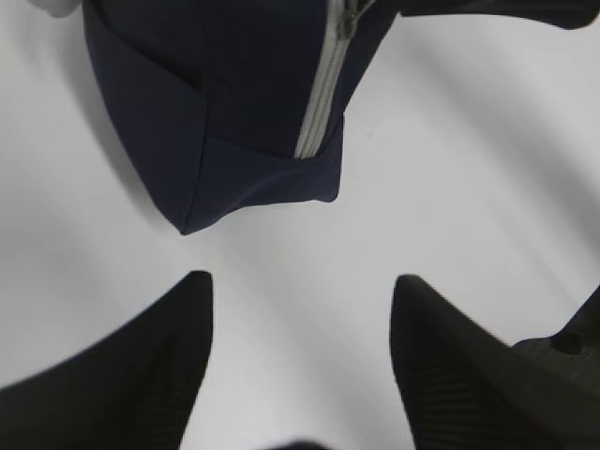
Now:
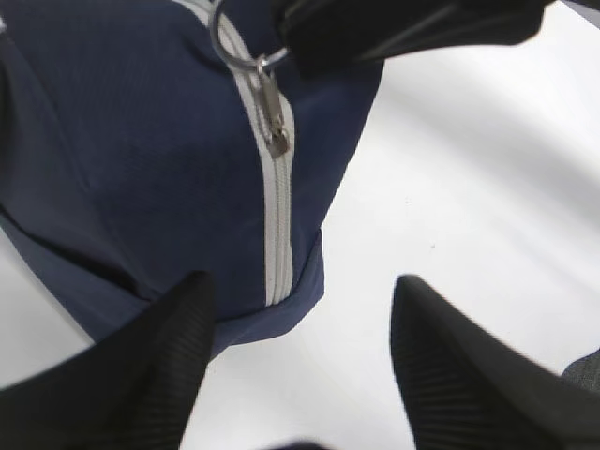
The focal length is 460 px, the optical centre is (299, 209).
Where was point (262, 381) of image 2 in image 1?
[260, 282]
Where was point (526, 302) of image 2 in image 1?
[499, 281]
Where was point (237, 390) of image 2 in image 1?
[239, 283]
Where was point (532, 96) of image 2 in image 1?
[561, 107]
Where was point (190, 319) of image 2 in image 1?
on the gripper
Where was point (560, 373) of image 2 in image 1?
[511, 345]
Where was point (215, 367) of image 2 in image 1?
[225, 261]
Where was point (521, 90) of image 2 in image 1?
[552, 100]
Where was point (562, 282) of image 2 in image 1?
[536, 273]
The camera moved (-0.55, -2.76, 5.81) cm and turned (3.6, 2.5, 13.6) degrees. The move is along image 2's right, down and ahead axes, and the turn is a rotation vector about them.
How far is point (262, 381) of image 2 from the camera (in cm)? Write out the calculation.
Match in image 1: (260, 282)
Lens distortion: small
With the camera's turn undone = (260, 282) rotated by (-3.6, -2.5, -13.6) degrees = (261, 322)
Parallax in y = 322 − 381 = -59 px
Pixels from centre = 322 − 209 = 113 px
Depth = (focal length × move down − pixels from centre × move ahead) ÷ parallax = (460 × (-2.76) − 113 × 5.81) ÷ (-59) = (-1269.6 − 656.53) ÷ (-59) = -1926.13 ÷ (-59) = 32.6 cm
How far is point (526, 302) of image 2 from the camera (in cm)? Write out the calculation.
Match in image 1: (499, 281)
Lens distortion: small
With the camera's turn undone = (499, 281) rotated by (-3.6, -2.5, -13.6) degrees = (492, 263)
Parallax in y = 263 − 302 = -39 px
Pixels from centre = 263 − 209 = 54 px
Depth = (focal length × move down − pixels from centre × move ahead) ÷ parallax = (460 × (-2.76) − 54 × 5.81) ÷ (-39) = (-1269.6 − 313.74) ÷ (-39) = -1583.34 ÷ (-39) = 40.6 cm
